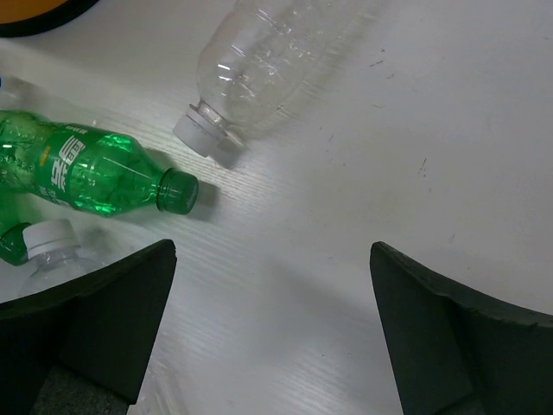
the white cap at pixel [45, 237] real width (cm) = 2.0
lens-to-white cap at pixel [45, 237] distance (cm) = 23.0
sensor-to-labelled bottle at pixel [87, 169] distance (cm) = 21.7
